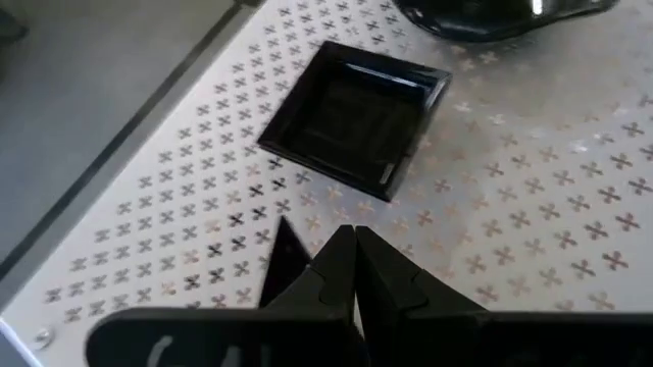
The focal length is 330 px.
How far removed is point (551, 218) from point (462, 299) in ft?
0.24

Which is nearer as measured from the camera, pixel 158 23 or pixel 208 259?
pixel 208 259

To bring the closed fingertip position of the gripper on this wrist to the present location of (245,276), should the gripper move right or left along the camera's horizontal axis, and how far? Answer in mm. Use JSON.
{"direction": "left", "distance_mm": 42}

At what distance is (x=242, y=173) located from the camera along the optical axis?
14.3 cm

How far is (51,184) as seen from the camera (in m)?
1.48

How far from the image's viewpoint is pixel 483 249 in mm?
113

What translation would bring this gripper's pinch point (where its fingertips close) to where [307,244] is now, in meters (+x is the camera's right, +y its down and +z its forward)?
(-0.018, 0.003, 0.015)

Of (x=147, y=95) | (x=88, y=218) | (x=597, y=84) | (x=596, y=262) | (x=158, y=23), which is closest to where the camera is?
(x=596, y=262)

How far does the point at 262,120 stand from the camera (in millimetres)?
152

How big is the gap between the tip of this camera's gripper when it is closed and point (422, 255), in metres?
0.02

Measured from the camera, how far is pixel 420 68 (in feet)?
0.41

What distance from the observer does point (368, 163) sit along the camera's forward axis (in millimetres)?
117

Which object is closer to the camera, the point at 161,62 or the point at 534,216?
the point at 534,216

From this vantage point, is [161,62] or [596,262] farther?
[161,62]

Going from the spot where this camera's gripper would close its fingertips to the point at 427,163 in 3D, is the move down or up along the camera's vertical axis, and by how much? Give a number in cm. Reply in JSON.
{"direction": "up", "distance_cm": 2.8}

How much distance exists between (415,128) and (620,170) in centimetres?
7.2

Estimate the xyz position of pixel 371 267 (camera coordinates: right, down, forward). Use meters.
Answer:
(0.010, 0.019, 0.079)

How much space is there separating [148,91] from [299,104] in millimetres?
1739

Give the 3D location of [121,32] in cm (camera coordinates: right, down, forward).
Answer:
(-114.6, -85.8, 181.2)

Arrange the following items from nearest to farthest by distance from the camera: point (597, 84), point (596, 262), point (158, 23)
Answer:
1. point (596, 262)
2. point (597, 84)
3. point (158, 23)

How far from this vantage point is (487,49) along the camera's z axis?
0.471ft

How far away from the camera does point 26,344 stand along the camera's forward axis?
132 millimetres

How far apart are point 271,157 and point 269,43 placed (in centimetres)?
6.8

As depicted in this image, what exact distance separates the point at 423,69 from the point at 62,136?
1978 mm

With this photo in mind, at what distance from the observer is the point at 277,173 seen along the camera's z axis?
140mm

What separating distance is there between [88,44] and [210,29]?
30.03 inches

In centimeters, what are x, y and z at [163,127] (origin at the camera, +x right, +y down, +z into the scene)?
(-8.1, -2.9, 16.1)
